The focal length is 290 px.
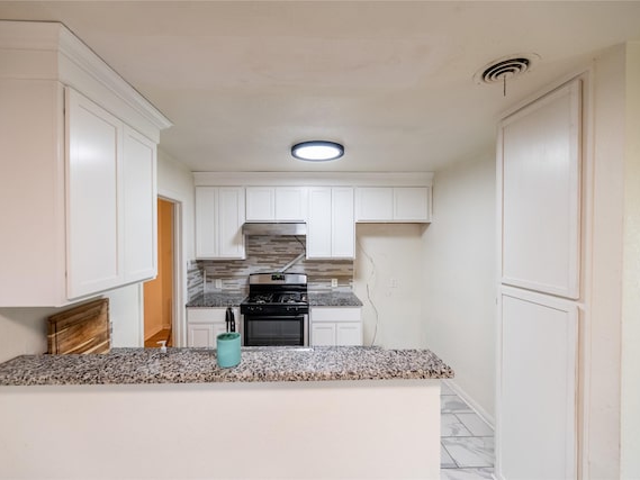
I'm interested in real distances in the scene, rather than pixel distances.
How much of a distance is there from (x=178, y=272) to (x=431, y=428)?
107 inches

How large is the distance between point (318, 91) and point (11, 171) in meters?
1.33

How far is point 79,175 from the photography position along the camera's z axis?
109cm

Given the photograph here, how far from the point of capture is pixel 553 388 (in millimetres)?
1462

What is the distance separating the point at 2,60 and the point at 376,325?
394 cm

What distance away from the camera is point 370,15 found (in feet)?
3.22

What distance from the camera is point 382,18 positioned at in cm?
100

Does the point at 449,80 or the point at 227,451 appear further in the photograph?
the point at 449,80

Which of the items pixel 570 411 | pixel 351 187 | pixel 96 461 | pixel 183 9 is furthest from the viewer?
pixel 351 187

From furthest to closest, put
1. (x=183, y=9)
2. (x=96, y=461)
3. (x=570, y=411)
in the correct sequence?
(x=570, y=411) → (x=96, y=461) → (x=183, y=9)

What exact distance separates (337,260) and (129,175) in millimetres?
2713

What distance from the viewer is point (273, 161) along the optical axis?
287cm

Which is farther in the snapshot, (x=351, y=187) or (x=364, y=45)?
(x=351, y=187)

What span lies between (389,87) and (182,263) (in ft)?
8.59

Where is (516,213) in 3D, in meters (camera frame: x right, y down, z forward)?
(1.10, -0.15, 1.68)

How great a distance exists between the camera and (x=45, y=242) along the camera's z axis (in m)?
1.02

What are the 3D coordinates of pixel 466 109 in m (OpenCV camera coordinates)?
(0.87, -0.78, 1.77)

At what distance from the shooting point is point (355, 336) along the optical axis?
131 inches

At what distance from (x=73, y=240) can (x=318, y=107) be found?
1374 millimetres

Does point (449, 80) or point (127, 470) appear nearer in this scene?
point (127, 470)

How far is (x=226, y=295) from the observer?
3570mm

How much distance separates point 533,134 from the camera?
1.57 meters

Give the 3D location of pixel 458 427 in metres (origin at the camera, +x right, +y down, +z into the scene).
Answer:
(1.20, 1.64, 2.58)
